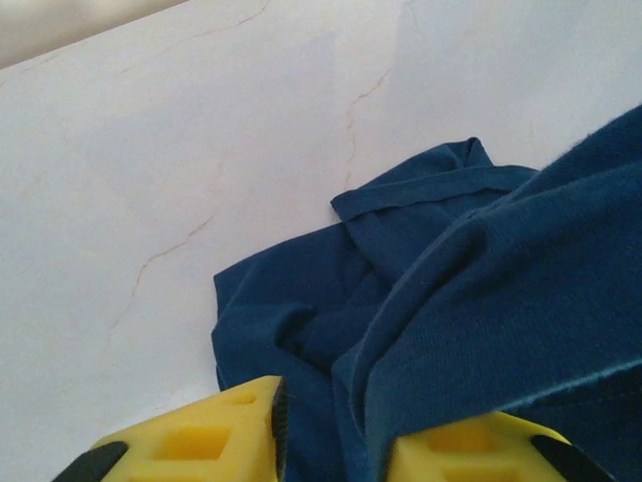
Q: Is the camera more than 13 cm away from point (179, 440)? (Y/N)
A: N.
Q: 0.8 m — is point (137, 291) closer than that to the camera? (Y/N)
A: Y.
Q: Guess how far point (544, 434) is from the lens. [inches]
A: About 2.5 in.
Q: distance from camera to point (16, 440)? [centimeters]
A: About 28.1 cm.
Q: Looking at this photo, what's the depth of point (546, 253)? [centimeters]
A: About 6.4 cm.
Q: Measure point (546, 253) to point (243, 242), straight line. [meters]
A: About 0.295 m.
